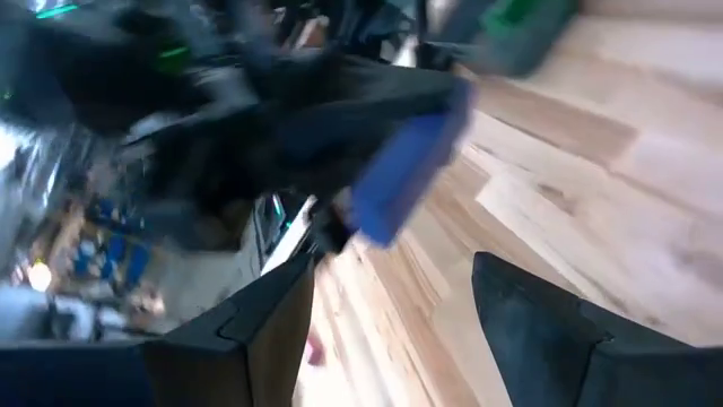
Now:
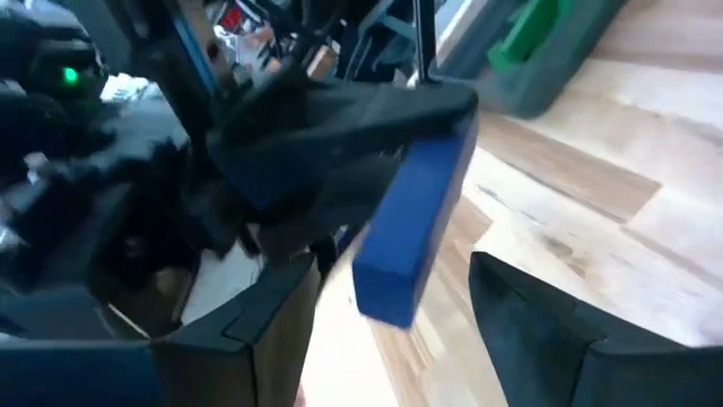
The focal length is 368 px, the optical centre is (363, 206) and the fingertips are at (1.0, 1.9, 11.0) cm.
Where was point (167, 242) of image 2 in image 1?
[239, 180]
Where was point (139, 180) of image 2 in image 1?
[220, 135]
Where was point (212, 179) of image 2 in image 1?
[268, 135]
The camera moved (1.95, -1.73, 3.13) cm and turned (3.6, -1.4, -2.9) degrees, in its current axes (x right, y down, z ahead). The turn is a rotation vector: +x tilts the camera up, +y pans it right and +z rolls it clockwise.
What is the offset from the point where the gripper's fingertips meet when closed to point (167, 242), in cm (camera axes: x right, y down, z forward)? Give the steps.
Same point in image 1: (239, 180)
Lens distortion: small
With the camera's turn undone = (239, 180) rotated by (-3.6, 1.4, 2.9) degrees = (250, 197)
Parallax in x = 250 − 167 = 83 px
Pixels from centre = 250 − 363 = -113 px
Depth = (focal length × move right − pixels from centre × move ahead) ÷ parallax = (368 × 1.95 − (-113) × 3.13) ÷ 83 = (717.6 − (-353.69)) ÷ 83 = 1071.29 ÷ 83 = 12.9 cm
Right of the camera = (x − centre x) × depth ÷ focal length = (167 − 363) × 12.9 ÷ 368 = -6.9 cm
Down from the camera = (y − centre y) × depth ÷ focal length = (242 − 206) × 12.9 ÷ 368 = 1.3 cm
From the fingertips = (right, down, depth) − fingertips = (-6.9, 1.3, 12.9) − (1.0, 1.9, 11.0) = (-7.9, -0.6, 1.9) cm
Would the fingertips close on that exact spot? no
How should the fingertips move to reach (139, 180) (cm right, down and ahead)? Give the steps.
Same point in image 1: (220, 135)
Lens distortion: small
With the camera's turn undone = (220, 135) rotated by (-3.6, 1.4, 2.9) degrees = (235, 152)
Parallax in x = 235 − 139 = 96 px
Pixels from centre = 235 − 363 = -128 px
Depth = (focal length × move right − pixels from centre × move ahead) ÷ parallax = (368 × 1.95 − (-128) × 3.13) ÷ 96 = (717.6 − (-400.64)) ÷ 96 = 1118.24 ÷ 96 = 11.6 cm
Right of the camera = (x − centre x) × depth ÷ focal length = (139 − 363) × 11.6 ÷ 368 = -7.1 cm
Down from the camera = (y − centre y) × depth ÷ focal length = (180 − 206) × 11.6 ÷ 368 = -0.8 cm
From the fingertips = (right, down, depth) − fingertips = (-7.1, -0.8, 11.6) − (1.0, 1.9, 11.0) = (-8.1, -2.7, 0.6) cm
Would the fingertips close on that exact spot? no
